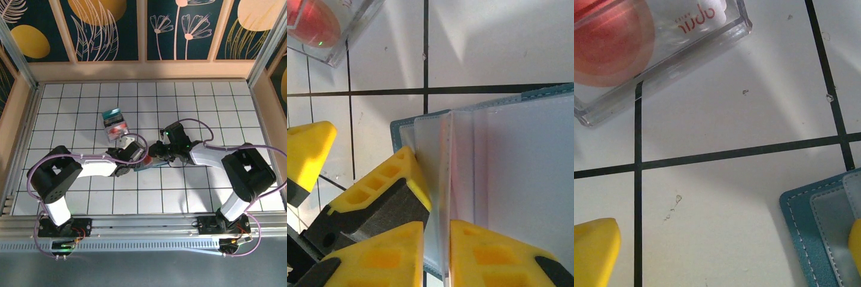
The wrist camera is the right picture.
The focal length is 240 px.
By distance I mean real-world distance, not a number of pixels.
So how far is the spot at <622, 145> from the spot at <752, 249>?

83 mm.

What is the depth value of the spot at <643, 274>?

106 mm.

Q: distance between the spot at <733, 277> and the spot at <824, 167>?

62 mm.

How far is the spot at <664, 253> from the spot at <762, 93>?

89 mm.

